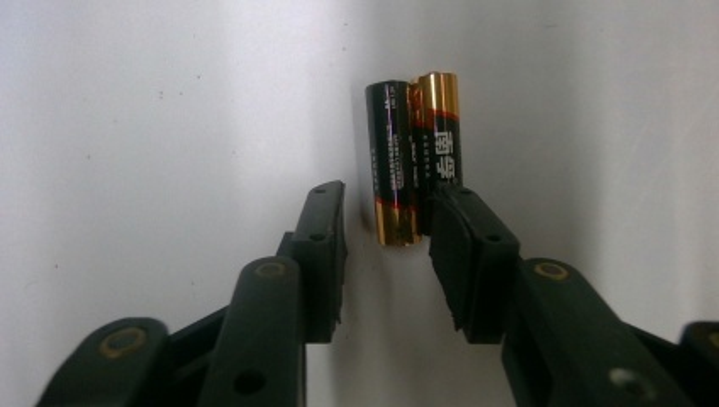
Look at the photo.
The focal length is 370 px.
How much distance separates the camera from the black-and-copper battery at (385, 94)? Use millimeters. 108 mm
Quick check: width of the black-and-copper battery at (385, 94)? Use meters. 0.012 m
